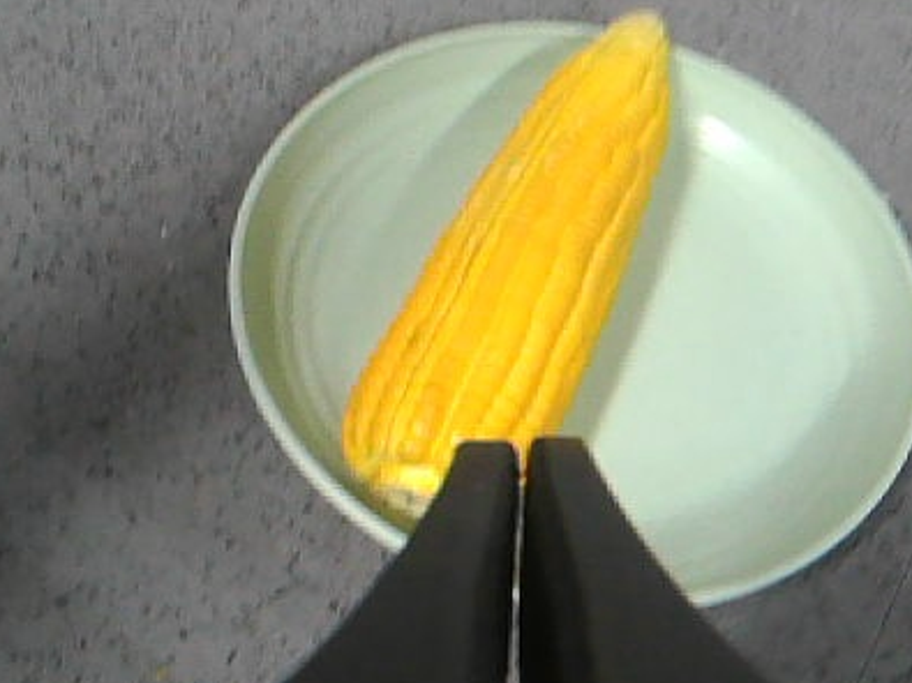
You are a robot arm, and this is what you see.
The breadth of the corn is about 0.048 m.
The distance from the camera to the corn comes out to 0.279 m.
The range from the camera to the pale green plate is 0.326 m.
